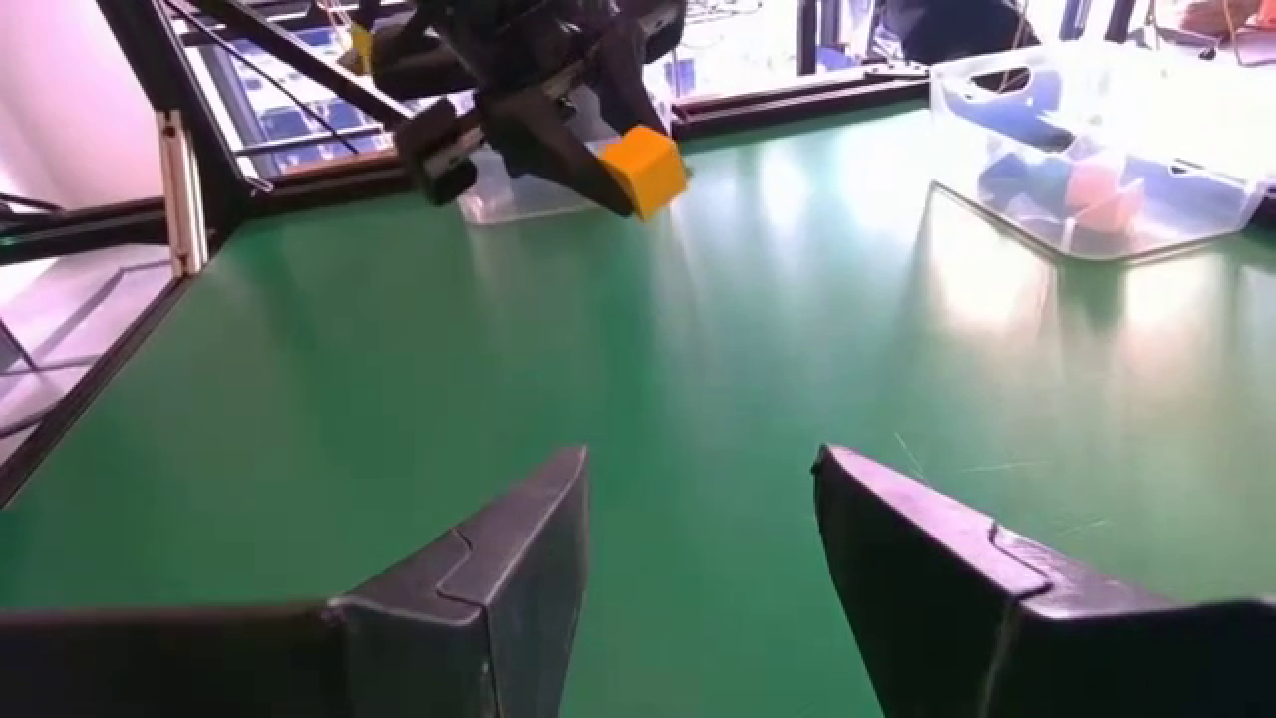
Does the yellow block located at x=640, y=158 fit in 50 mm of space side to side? Yes.
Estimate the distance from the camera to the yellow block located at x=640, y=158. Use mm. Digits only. 309
